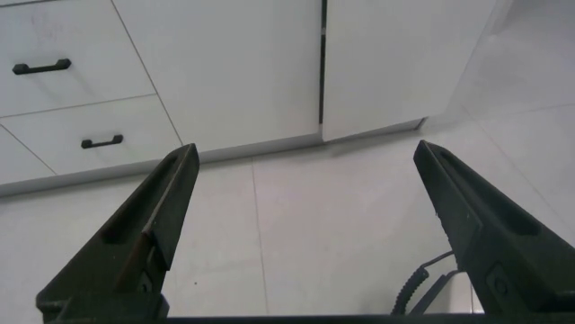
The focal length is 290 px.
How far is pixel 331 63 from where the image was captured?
718mm

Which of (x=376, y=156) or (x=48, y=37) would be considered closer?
(x=48, y=37)

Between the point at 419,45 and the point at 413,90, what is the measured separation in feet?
0.445

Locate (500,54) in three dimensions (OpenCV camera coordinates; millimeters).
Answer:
(931, -475, 1238)

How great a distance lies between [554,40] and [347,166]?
3.891ft

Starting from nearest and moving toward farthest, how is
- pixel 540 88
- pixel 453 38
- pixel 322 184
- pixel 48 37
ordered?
pixel 48 37 < pixel 453 38 < pixel 322 184 < pixel 540 88

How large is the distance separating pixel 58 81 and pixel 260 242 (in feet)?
1.939

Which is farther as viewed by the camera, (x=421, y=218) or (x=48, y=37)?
(x=421, y=218)

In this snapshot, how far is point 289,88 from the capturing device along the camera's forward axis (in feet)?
2.467

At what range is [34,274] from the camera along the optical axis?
0.770 m

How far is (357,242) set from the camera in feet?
2.535

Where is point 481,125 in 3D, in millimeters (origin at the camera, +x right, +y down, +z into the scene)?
(685, -138, 1007)

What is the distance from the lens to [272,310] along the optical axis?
2.228ft

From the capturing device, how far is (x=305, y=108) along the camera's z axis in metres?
0.812

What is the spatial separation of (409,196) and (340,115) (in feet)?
1.017

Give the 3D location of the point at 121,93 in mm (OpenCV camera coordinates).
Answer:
(-373, -166, 673)

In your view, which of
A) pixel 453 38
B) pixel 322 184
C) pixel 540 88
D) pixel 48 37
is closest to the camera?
pixel 48 37

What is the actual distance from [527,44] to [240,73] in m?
1.349

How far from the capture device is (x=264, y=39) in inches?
25.14

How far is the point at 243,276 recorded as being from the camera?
0.732 m

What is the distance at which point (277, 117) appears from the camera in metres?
0.820

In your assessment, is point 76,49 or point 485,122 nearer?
point 76,49

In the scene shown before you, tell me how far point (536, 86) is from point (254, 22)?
115.4 cm
